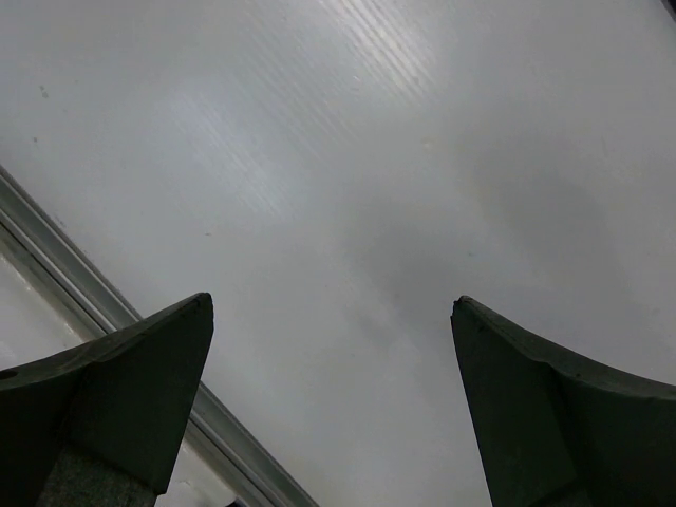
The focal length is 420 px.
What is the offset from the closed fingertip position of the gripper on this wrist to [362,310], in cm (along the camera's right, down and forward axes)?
(1.7, 2.5, 15.9)

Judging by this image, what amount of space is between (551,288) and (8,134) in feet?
1.405

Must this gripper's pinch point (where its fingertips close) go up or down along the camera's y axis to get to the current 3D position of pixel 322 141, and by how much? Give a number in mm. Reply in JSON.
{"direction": "up", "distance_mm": 91}

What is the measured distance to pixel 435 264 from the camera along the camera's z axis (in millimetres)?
284

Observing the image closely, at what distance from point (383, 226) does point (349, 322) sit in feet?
0.265

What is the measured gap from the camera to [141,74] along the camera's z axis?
28.8 centimetres

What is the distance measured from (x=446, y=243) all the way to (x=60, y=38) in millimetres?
309

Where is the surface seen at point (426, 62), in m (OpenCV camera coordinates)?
(0.047, -0.112, 0.245)

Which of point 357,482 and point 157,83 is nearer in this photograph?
point 157,83

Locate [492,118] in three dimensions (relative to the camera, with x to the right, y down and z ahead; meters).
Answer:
(0.087, -0.079, 0.247)

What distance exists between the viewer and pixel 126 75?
29.1 cm

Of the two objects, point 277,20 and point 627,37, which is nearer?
point 627,37

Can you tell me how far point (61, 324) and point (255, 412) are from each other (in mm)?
198

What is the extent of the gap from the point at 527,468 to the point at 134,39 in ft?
1.077

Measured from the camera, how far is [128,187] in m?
0.320

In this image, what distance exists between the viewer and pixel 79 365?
0.268ft

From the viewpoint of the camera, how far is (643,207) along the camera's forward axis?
0.244 m

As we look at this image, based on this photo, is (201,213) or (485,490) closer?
(201,213)

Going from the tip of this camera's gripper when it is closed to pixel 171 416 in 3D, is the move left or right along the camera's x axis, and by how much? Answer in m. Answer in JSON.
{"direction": "left", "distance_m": 0.043}

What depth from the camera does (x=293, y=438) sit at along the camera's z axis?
1.199 feet

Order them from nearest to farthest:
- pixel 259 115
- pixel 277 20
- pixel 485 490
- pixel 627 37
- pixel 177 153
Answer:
1. pixel 627 37
2. pixel 277 20
3. pixel 259 115
4. pixel 177 153
5. pixel 485 490

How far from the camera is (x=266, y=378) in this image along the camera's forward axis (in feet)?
1.150

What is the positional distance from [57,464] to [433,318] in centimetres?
25.3

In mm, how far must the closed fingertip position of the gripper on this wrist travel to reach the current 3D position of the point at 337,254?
150

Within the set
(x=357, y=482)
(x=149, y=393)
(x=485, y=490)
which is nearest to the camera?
(x=149, y=393)

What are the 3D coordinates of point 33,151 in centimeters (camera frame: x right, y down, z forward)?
(-25.3, -8.0, 33.1)

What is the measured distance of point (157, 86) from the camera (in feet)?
0.945
